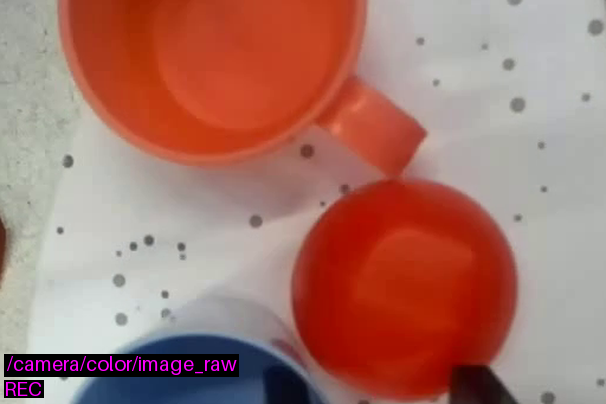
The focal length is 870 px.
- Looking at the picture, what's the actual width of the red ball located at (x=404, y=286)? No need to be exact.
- 2in
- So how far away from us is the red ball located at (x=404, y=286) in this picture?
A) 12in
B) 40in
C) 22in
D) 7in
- D
